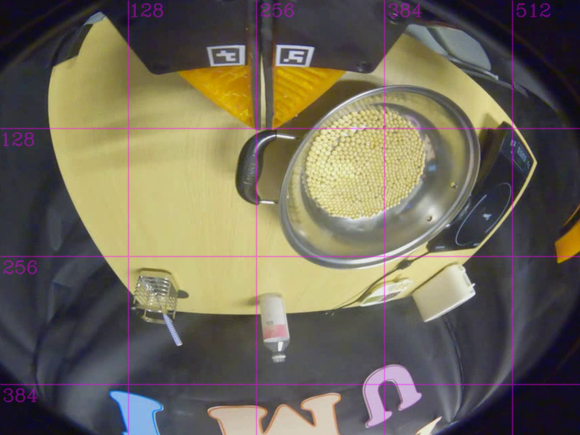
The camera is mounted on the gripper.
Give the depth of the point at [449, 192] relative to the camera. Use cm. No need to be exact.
Approximately 27 cm.
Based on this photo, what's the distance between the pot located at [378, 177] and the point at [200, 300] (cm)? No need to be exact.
Somewhere around 52 cm.
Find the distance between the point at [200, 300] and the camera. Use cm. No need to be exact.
That's 50 cm.
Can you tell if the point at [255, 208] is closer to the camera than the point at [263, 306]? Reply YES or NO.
YES.
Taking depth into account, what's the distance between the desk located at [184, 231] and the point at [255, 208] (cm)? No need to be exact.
Approximately 12 cm.
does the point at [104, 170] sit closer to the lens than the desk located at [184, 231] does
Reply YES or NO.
YES.
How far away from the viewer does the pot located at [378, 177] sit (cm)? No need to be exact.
It's about 28 cm away.
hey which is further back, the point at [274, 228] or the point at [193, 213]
It's the point at [274, 228].
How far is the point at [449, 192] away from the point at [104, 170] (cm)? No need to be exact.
Close to 50 cm.
